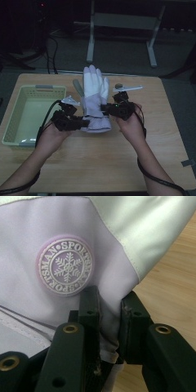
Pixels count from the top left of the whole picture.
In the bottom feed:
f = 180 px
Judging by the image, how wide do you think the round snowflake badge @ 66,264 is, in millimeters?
Looks like 27 mm.
